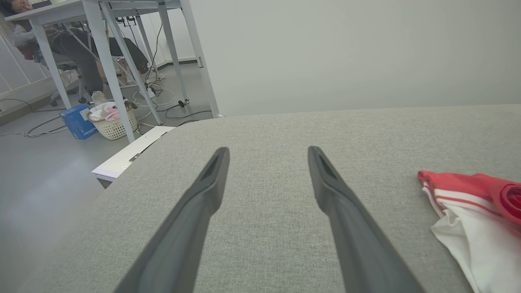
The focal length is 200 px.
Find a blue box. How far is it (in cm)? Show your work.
Pixel: (82, 128)
Opposite edges: (72, 107), (87, 137)
Apparent size = √((87 - 72)² + (137 - 107)²) = 34 px
True size ≈ 22.2 cm
Depth = focal length × true size / apparent size = 200 × 22.2 / 34 = 130.6 cm
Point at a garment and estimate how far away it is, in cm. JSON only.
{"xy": [476, 200], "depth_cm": 18.1}
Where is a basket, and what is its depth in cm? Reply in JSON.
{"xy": [111, 128], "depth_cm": 123.3}
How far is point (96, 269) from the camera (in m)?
0.206
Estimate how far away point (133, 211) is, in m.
0.267
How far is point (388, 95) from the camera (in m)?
0.596
